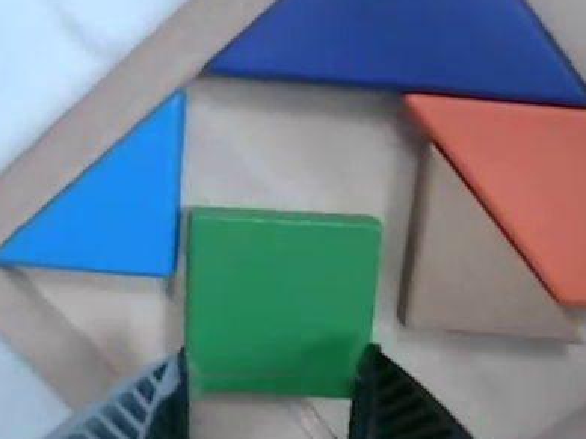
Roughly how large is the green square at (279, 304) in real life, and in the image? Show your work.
True size ≈ 3.5 cm
Edges: (186, 302), (373, 308)
Apparent size = sqrt((373 - 186)^2 + (308 - 302)^2) = 187 px
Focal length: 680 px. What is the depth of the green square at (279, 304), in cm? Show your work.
Depth = focal length * true size / apparent size = 680 * 3.5 / 187 = 12.7 cm
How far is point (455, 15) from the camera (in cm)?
11.4
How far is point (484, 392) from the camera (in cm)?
14.0
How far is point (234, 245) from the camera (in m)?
0.125
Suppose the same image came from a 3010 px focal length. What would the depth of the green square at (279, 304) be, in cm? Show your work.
Depth = focal length * true size / apparent size = 3010 * 3.5 / 187 = 56.3 cm
